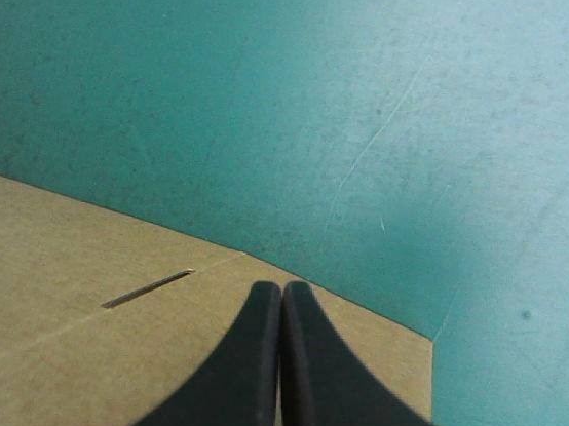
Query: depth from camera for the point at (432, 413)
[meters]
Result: That's 0.252 m.
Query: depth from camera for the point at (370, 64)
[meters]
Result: That's 0.243 m.
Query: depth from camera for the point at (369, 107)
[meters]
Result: That's 0.245 m.
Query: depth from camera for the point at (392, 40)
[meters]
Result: That's 0.239 m.
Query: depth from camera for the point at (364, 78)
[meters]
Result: That's 0.244 m.
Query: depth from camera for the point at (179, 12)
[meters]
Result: That's 0.265 m.
